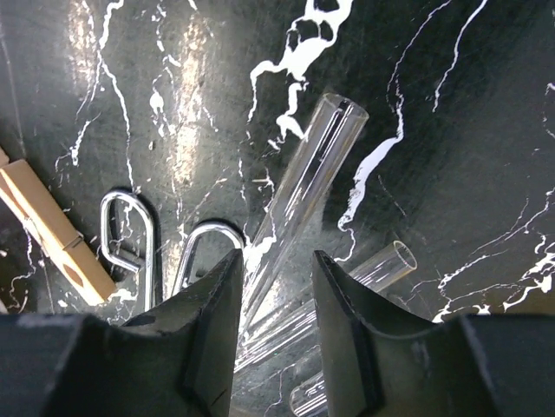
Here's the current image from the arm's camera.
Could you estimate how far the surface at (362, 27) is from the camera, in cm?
11.4 centimetres.
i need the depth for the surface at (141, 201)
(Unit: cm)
17.1 centimetres.
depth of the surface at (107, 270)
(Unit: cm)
20.3 centimetres.
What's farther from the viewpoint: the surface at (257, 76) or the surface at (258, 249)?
The surface at (258, 249).
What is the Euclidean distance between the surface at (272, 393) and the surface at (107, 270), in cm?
14.2 centimetres.
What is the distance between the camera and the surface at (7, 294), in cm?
23.9 centimetres.
